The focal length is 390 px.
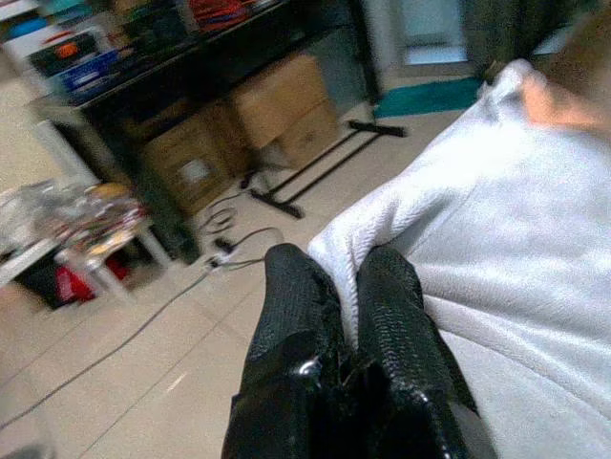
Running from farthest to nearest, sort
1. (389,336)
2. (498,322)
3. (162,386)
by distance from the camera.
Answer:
(162,386), (498,322), (389,336)

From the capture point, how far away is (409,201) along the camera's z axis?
4.06 inches

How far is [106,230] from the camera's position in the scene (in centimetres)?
129.0

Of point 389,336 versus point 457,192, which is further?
point 457,192

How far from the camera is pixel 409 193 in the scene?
10.5 cm

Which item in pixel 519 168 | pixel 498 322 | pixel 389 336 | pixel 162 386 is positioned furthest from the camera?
pixel 162 386

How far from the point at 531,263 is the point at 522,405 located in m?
0.035

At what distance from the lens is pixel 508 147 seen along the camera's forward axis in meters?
0.119

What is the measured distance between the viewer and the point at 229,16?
120.0 cm

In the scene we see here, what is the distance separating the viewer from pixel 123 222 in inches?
51.61

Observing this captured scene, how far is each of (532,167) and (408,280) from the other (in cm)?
6.0

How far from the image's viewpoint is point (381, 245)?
9.5 cm

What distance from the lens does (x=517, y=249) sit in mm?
96

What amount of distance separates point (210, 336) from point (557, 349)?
120.4cm

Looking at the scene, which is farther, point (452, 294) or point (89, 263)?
point (89, 263)

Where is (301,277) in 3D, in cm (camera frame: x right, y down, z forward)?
(-0.1, 1.1, 7.8)

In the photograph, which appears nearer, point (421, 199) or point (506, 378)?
point (506, 378)

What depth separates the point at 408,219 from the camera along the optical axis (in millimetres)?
101

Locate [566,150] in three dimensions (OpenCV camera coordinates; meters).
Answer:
(0.076, -0.022, 0.115)

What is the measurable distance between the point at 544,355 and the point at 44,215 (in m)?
1.533

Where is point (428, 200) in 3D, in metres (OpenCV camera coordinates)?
(0.032, -0.007, 0.104)
